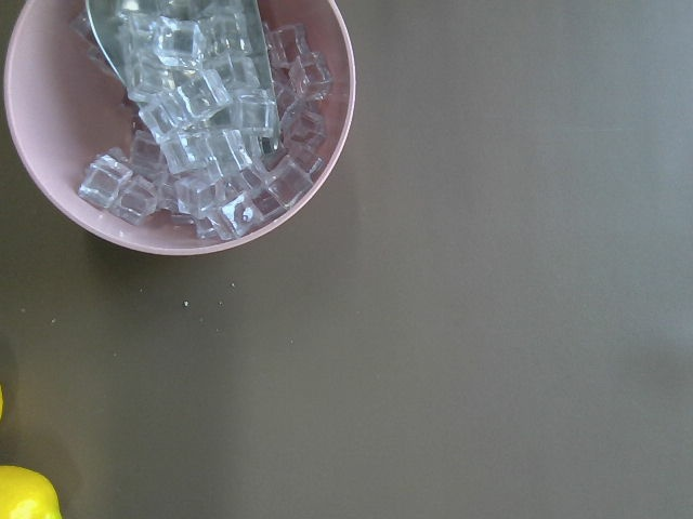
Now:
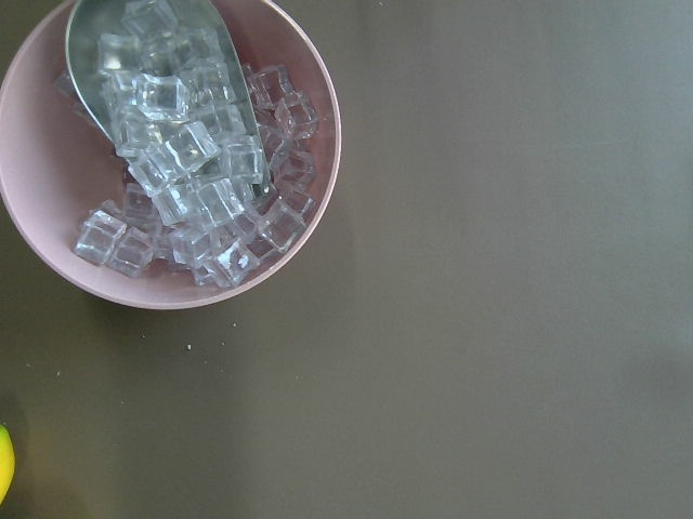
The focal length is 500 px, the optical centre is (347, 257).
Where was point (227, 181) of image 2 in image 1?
[238, 132]
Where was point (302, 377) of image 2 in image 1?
[297, 343]
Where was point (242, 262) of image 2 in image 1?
[246, 214]
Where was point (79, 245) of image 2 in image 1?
[83, 188]
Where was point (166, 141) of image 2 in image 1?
[178, 87]
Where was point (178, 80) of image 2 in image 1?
[195, 26]
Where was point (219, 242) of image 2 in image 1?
[224, 196]
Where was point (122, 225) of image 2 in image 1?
[128, 171]
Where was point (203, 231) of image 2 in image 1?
[209, 182]
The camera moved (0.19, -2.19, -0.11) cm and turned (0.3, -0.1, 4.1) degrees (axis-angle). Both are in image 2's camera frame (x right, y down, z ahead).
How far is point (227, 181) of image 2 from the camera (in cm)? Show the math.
Match in image 1: (238, 132)
Lens distortion: small
With the camera's turn undone = (238, 132) rotated by (-0.3, 0.1, -4.1) degrees = (231, 143)
Disparity in y = 143 - 181 = -38 px
Pixels from centre = 143 - 257 = -114 px
Depth = (focal length * move down - pixels from centre * move ahead) / disparity = (500 * (-2.19) - (-114) * (-0.11)) / (-38) = (-1095 - 12.54) / (-38) = -1107.54 / (-38) = 29.1 cm
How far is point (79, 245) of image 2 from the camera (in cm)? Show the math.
Match in image 1: (83, 188)
Lens distortion: small
With the camera's turn undone = (83, 188) rotated by (-0.3, 0.1, -4.1) degrees = (80, 210)
Disparity in y = 210 - 245 = -35 px
Pixels from centre = 210 - 257 = -47 px
Depth = (focal length * move down - pixels from centre * move ahead) / disparity = (500 * (-2.19) - (-47) * (-0.11)) / (-35) = (-1095 - 5.17) / (-35) = -1100.17 / (-35) = 31.4 cm
